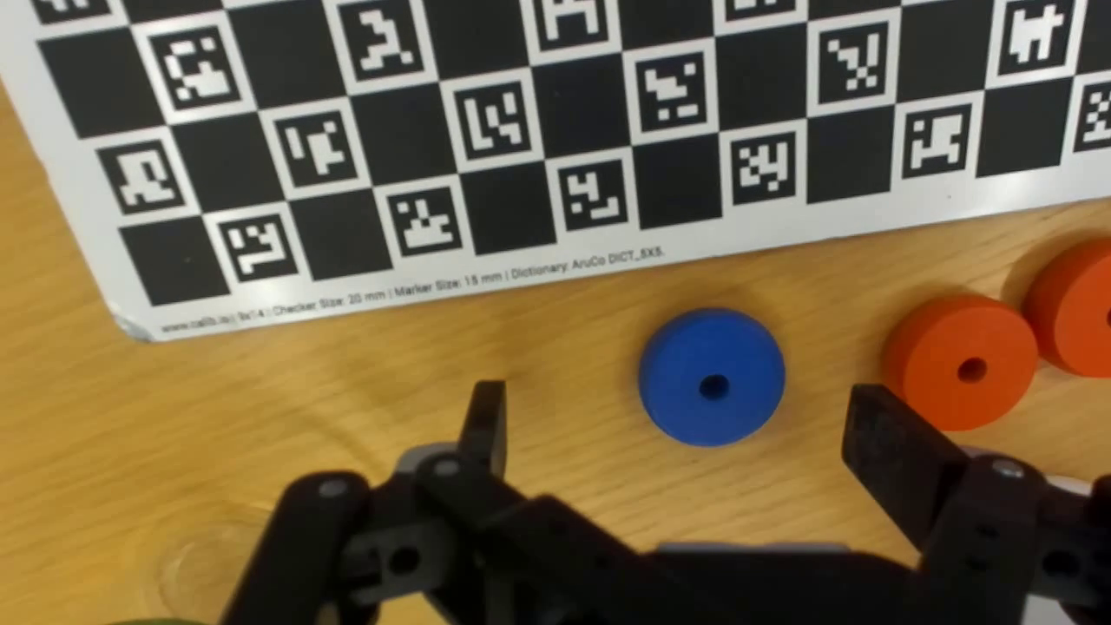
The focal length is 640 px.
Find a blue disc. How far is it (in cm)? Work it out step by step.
Pixel: (712, 361)
Edge pixels: (639, 378), (785, 378)
Apparent size = 785 - 639 = 146 px
Actual size: about 3.7 cm
Depth = focal length * actual size / apparent size = 640 * 3.7 / 146 = 16.2 cm
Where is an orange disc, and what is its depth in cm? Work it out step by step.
Pixel: (962, 344)
Edge pixels: (911, 313), (1015, 405)
Apparent size = sqrt((1015 - 911)^2 + (405 - 313)^2) = 139 px
Actual size: about 3.7 cm
Depth = focal length * actual size / apparent size = 640 * 3.7 / 139 = 17.0 cm
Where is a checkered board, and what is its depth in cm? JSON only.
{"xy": [322, 157], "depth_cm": 14.2}
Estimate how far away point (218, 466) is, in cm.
17.9
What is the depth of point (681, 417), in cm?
16.7
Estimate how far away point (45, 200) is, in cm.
15.3
